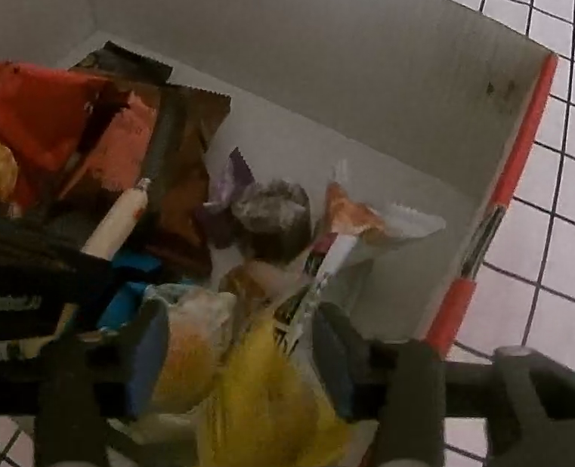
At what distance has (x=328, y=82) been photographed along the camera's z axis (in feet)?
0.909

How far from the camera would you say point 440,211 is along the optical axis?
27.7 centimetres

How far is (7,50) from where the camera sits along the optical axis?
27.9 cm

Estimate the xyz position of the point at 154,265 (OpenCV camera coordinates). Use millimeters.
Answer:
(-57, 14, 239)

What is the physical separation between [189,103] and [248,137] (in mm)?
46

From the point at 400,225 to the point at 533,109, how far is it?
7.1 centimetres

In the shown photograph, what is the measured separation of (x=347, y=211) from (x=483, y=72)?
8.5cm

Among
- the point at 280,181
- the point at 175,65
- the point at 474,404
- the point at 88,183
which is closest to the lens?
the point at 474,404

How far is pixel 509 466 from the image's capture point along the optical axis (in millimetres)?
60

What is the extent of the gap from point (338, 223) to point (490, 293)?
0.099 m

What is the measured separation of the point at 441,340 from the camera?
14.0 centimetres

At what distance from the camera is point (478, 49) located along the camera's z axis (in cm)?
21.6

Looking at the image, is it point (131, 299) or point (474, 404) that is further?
point (131, 299)

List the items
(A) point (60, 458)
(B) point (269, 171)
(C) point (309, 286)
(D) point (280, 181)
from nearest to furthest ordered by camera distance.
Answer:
1. (A) point (60, 458)
2. (C) point (309, 286)
3. (D) point (280, 181)
4. (B) point (269, 171)

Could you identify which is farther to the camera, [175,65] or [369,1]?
[175,65]

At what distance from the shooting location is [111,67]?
28.8 cm

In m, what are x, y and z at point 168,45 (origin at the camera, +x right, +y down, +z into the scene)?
(-0.071, -0.112, 0.319)

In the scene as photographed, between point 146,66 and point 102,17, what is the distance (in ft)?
0.212

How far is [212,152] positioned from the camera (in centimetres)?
29.4

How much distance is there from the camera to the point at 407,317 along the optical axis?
0.249 m

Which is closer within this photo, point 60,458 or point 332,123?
point 60,458

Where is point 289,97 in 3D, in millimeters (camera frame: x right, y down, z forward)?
(1, -73, 300)

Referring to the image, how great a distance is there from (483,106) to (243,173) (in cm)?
11.6
